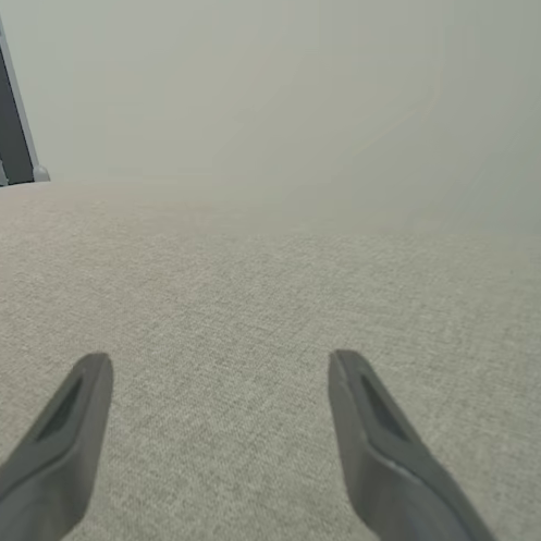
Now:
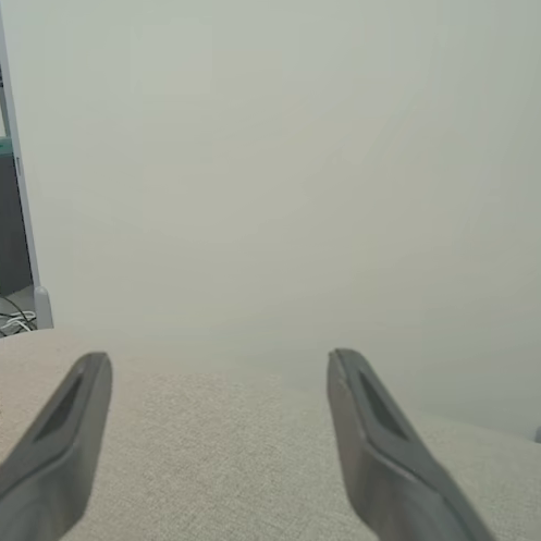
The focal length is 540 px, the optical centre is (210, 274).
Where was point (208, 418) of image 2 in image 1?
[192, 234]
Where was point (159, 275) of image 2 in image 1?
[162, 136]
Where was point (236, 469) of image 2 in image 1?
[218, 275]
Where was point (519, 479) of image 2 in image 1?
out of view
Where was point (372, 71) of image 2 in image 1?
out of view
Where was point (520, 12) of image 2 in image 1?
out of view
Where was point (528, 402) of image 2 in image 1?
out of view
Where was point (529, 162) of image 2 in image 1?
out of view
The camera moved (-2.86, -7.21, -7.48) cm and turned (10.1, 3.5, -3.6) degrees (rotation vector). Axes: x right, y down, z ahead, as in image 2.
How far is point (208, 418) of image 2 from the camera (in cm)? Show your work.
In image 1: (192, 234)
Lens distortion: small
Corrected for the turn = (192, 234) rotated by (-10.1, -3.5, 3.6) degrees = (158, 327)
Disparity in y = 327 − 418 = -91 px
Pixels from centre = 327 − 274 = 53 px
Depth = (focal length × move down − pixels from centre × move ahead) ÷ disparity = (540 × (-7.21) − 53 × (-7.48)) ÷ (-91) = (-3893.4 − (-396.44)) ÷ (-91) = -3496.96 ÷ (-91) = 38.4 cm
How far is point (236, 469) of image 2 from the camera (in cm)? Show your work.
In image 1: (218, 275)
Lens distortion: small
Corrected for the turn = (218, 275) rotated by (-10.1, -3.5, 3.6) degrees = (182, 371)
Disparity in y = 371 − 469 = -98 px
Pixels from centre = 371 − 274 = 97 px
Depth = (focal length × move down − pixels from centre × move ahead) ÷ disparity = (540 × (-7.21) − 97 × (-7.48)) ÷ (-98) = (-3893.4 − (-725.56)) ÷ (-98) = -3167.84 ÷ (-98) = 32.3 cm
